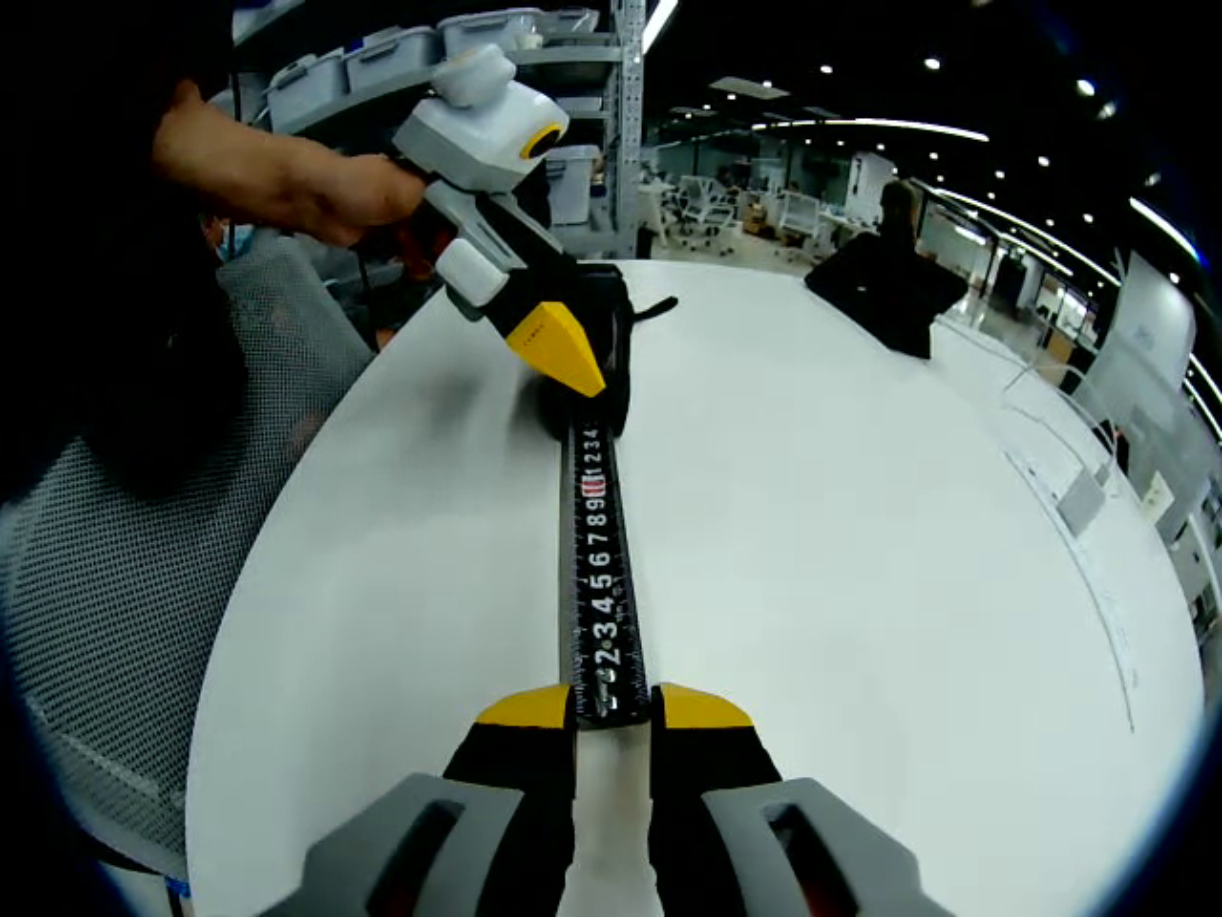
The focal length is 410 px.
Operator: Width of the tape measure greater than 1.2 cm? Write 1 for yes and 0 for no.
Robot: 1
